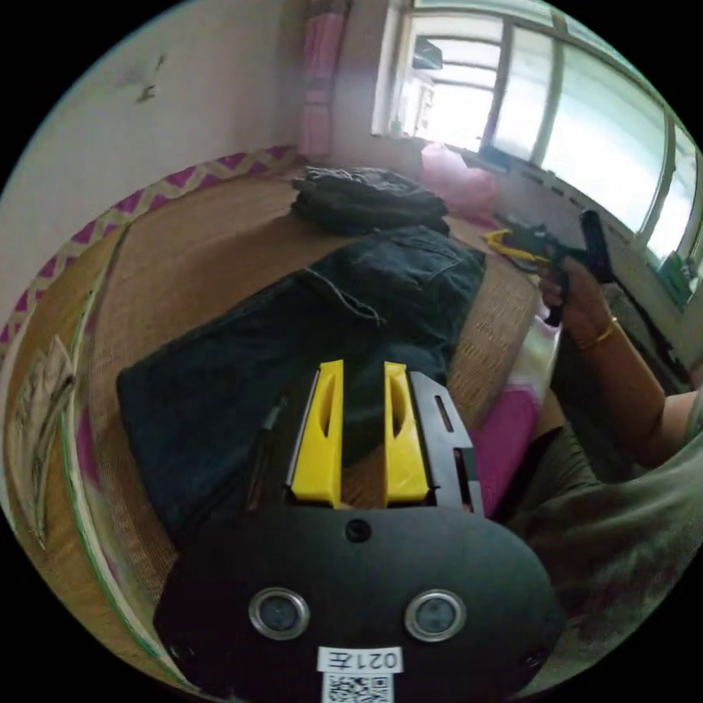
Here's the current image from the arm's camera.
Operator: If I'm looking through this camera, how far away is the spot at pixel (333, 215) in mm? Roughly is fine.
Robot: 629 mm.
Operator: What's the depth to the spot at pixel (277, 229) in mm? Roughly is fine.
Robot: 677 mm.
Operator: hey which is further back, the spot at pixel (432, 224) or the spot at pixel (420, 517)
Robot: The spot at pixel (432, 224).
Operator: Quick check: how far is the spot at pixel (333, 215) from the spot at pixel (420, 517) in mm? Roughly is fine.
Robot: 752 mm.
